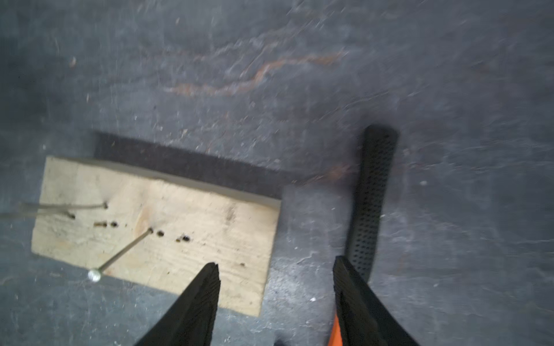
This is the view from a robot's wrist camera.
* **the point at (422,293) z distance from camera:** 175 millimetres.
* **straight-line distance the point at (293,243) to the point at (315,116):** 115 millimetres.
* **the point at (286,60) ↔ the point at (113,282) distance:** 275 millimetres.
* **the point at (422,293) to the point at (127,71) straight line:** 349 millimetres.
* **measured depth of the point at (127,71):** 200 millimetres.
